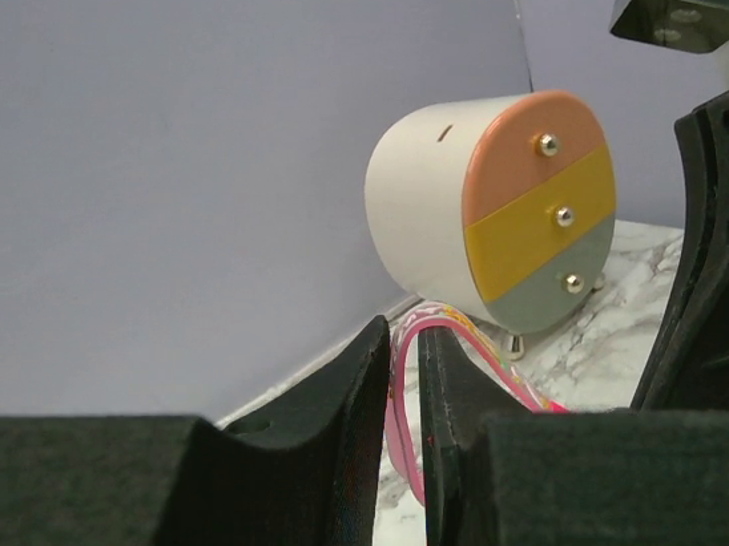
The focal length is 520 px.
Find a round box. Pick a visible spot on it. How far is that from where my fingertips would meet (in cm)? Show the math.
Where the fingertips would meet: at (405, 328), depth ≈ 14.9 cm
Round box: at (488, 193), depth ≈ 46.1 cm
Ahead = object depth - fingertip depth = 46.1 - 14.9 = 31.2 cm
Right of the fingertips ≈ 5.9 cm
Down from the fingertips ≈ -8.0 cm
Total distance = √(ahead² + right² + down²) = √(31.2² + 5.9² + (-8.0)²) = 32.7 cm
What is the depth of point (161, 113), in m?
0.510
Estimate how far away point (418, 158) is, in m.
0.508
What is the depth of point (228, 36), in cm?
53.5
